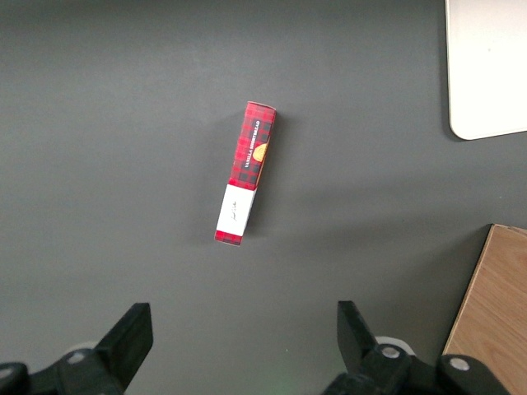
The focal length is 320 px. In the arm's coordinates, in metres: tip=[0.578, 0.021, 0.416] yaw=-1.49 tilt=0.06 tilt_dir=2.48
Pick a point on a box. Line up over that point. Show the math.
Box: pixel (244, 172)
Going straight down, the gripper lands at: (267, 181)
Error right in the picture ≈ -0.030 m
Error up in the picture ≈ 0.028 m
Picture right, in the arm's axes = (cos(yaw), sin(yaw)) = (cos(-1.49), sin(-1.49)) = (0.081, -0.997)
Picture up, in the arm's axes = (-sin(yaw), cos(yaw)) = (0.997, 0.081)
Move = error right × picture right + error up × picture up = -0.030 × (0.081, -0.997) + 0.028 × (0.997, 0.081) = (0.025, 0.032) m
Target = tip + move = (0.578, 0.021) + (0.025, 0.032) = (0.603, 0.053) m
Length of the move = √(0.025² + 0.032²) = 0.041 m
Lined up to begin with (within 0.02 m)? 0.041 ≥ 0.02, so no
